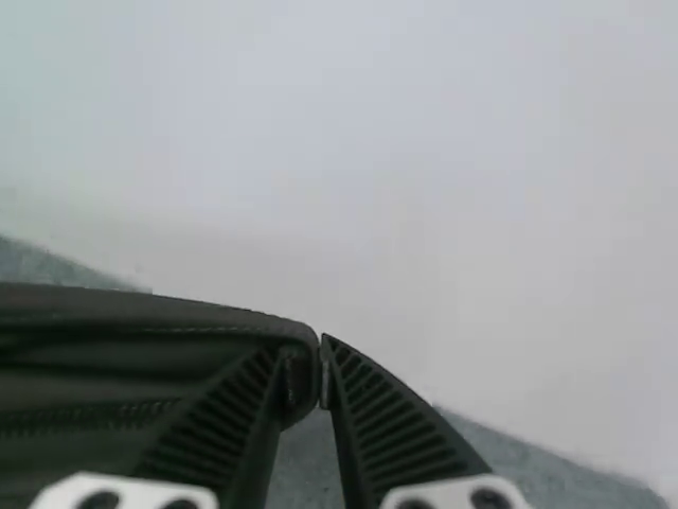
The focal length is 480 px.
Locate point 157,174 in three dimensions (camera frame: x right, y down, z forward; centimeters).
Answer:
(-12.9, -5.4, 32.1)

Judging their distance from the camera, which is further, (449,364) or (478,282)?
(449,364)

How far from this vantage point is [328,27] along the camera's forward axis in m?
0.25

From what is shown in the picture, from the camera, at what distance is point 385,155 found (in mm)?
294

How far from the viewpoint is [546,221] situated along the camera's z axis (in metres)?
0.31

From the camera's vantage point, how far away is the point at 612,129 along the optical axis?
0.27 meters

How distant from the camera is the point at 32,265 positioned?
35.7 cm

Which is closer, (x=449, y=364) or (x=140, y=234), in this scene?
(x=140, y=234)

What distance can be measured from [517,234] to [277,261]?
0.569 ft

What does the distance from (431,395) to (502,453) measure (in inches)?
3.13

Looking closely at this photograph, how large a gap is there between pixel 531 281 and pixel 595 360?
10.6 centimetres

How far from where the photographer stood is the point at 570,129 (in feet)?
0.89

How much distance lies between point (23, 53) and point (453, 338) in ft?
1.16

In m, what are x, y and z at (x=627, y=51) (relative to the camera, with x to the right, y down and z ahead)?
(0.140, -0.103, 0.241)

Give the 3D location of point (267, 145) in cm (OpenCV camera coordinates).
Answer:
(-5.1, -6.8, 29.8)

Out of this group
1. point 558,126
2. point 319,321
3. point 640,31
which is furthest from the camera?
point 319,321

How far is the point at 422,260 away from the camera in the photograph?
1.129ft

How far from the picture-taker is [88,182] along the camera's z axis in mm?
332

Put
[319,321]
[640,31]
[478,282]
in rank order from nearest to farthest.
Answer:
[640,31] < [478,282] < [319,321]

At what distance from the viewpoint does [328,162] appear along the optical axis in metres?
0.30

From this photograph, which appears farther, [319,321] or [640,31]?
[319,321]

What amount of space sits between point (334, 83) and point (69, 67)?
15.5 cm

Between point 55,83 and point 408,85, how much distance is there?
209 mm
